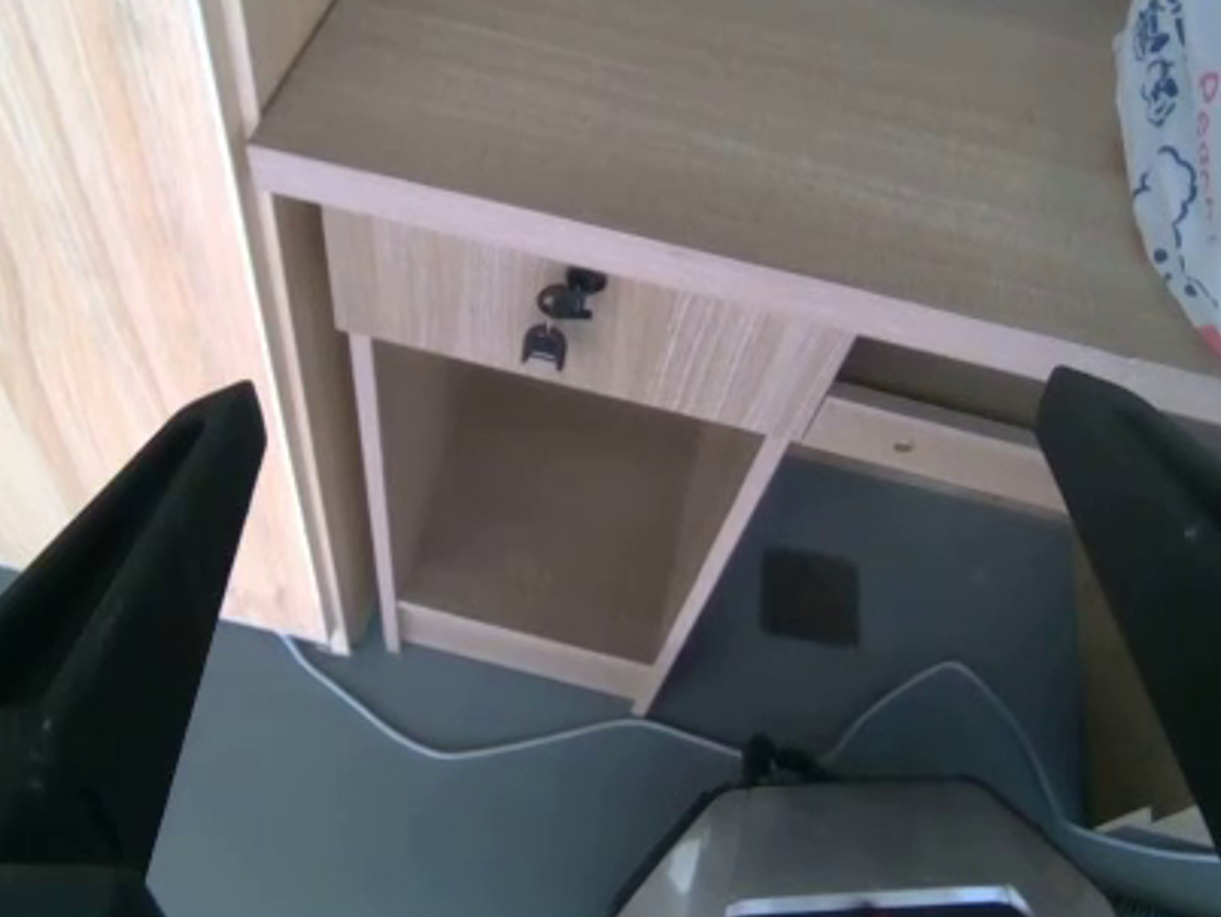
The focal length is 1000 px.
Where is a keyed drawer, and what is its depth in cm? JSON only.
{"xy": [697, 356], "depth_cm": 55.7}
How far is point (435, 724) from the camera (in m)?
1.071
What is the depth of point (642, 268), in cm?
49.3
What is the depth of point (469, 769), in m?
1.047
